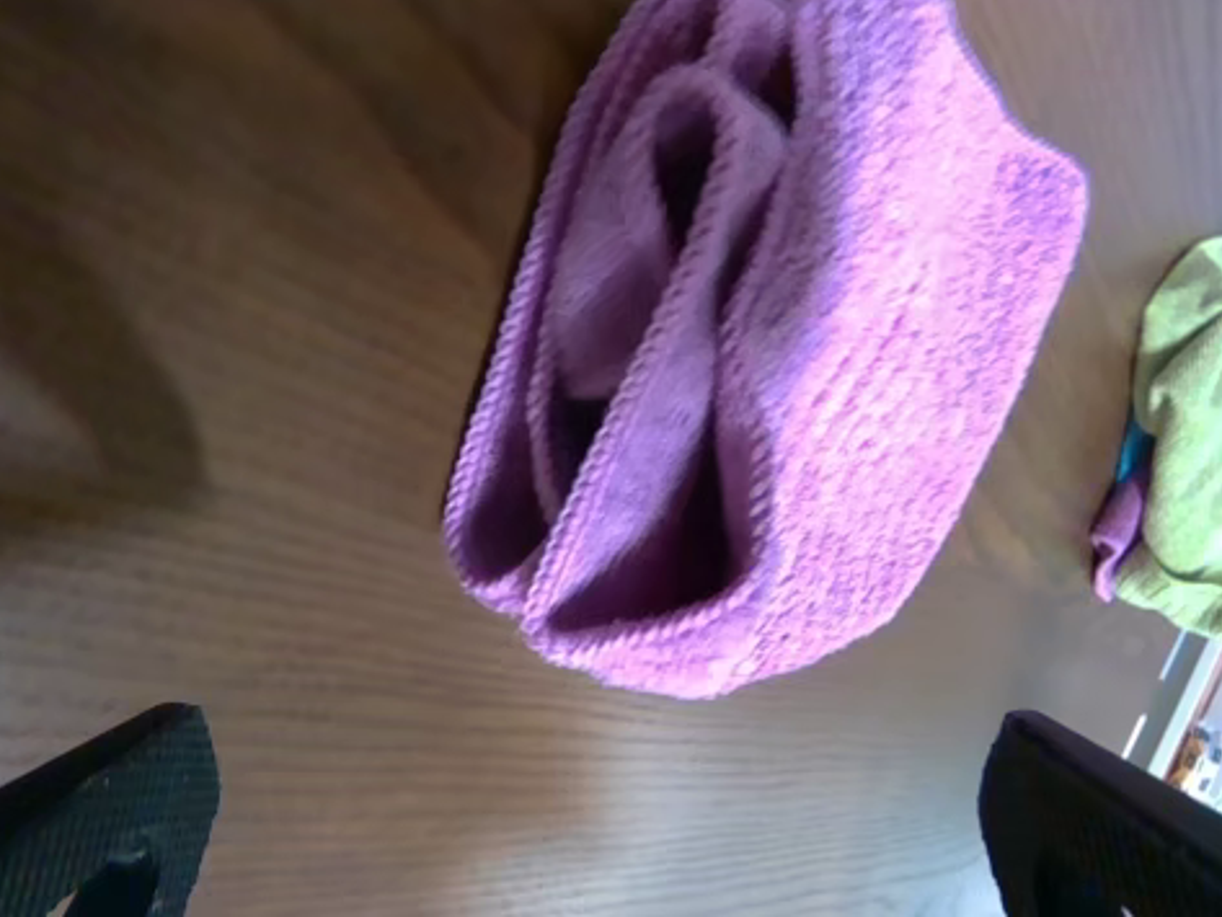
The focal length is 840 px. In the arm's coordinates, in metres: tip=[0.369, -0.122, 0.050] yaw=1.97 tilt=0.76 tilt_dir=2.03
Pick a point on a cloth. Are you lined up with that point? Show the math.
Cloth: pixel (804, 233)
Where the gripper would land, going straight down: (323, 548)
Offset right in the image ~ 0.057 m
Offset up in the image ~ 0.050 m
Image right, in the arm's axes = (cos(yaw), sin(yaw)) = (cos(1.97), sin(1.97)) = (-0.389, 0.921)
Image up, in the arm's axes = (-sin(yaw), cos(yaw)) = (-0.921, -0.389)
Move = offset right * image right + offset up * image up = 0.057 * (-0.389, 0.921) + 0.050 * (-0.921, -0.389) = (-0.068, 0.033) m
Goal = tip + move = (0.369, -0.122) + (-0.068, 0.033) = (0.301, -0.089) m
Distance to move = sqrt((-0.068)**2 + 0.033**2) = 0.076 m
Lined up (within 0.02 m)? 0.076 >= 0.02, so no
